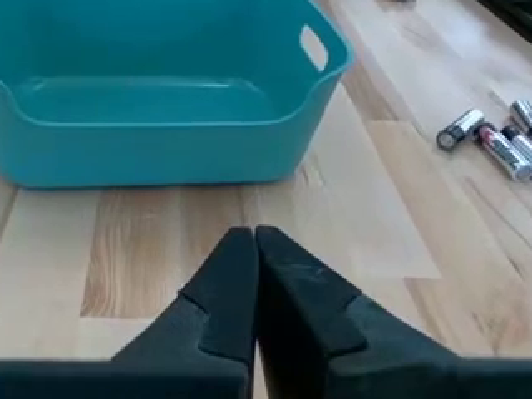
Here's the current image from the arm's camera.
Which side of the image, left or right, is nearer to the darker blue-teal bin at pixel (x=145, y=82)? left
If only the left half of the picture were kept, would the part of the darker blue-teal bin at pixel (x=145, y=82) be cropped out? no
